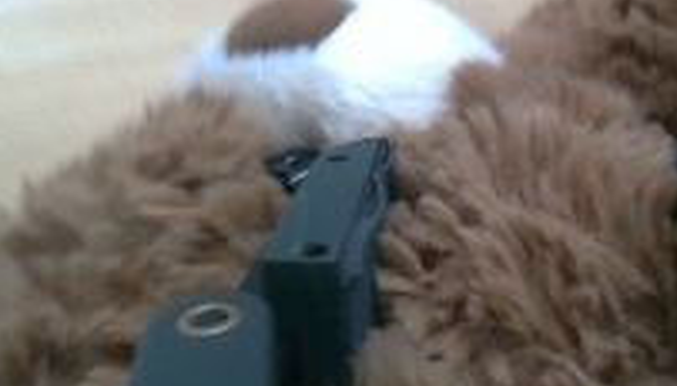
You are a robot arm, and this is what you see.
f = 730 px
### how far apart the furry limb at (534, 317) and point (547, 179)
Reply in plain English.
The direct distance between the furry limb at (534, 317) and point (547, 179) works out to 2.1 centimetres.

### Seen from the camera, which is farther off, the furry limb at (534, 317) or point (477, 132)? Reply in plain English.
In terms of distance to the camera, between the furry limb at (534, 317) and point (477, 132) the larger belongs to point (477, 132).

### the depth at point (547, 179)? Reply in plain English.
The z-distance from the camera to point (547, 179) is 9.8 centimetres.

